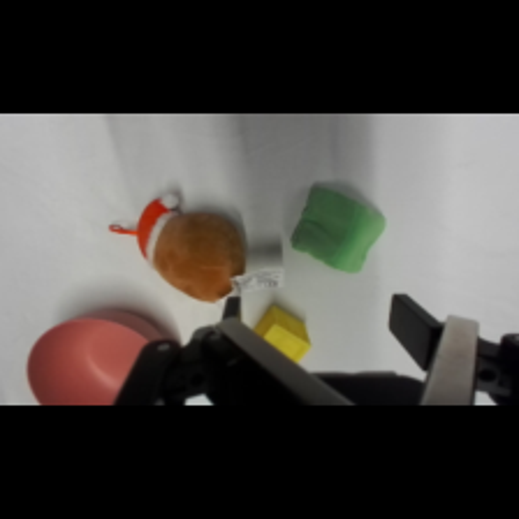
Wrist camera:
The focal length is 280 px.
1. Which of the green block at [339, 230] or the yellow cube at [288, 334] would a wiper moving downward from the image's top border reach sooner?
the green block
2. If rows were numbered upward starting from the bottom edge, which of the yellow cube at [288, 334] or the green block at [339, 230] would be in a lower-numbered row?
the yellow cube
